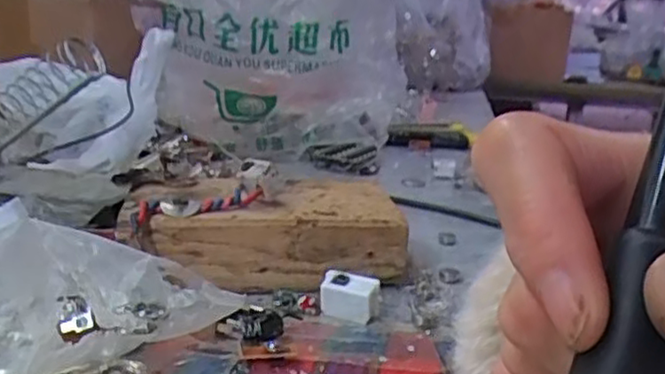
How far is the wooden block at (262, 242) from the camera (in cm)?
37.7
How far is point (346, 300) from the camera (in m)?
0.323
